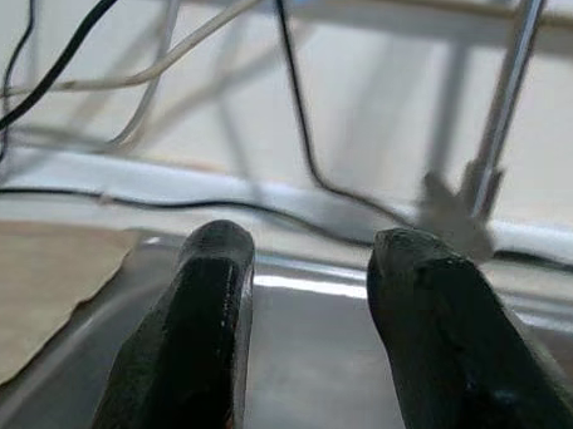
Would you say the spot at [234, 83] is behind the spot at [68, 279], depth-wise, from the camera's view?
Yep.
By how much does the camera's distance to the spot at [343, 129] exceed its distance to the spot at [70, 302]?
171 mm.
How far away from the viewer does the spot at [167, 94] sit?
431 mm.
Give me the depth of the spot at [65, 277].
289 mm.
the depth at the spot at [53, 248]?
325 mm.
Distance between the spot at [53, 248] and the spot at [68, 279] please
48 mm.
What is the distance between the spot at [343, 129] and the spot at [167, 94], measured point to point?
157 mm.
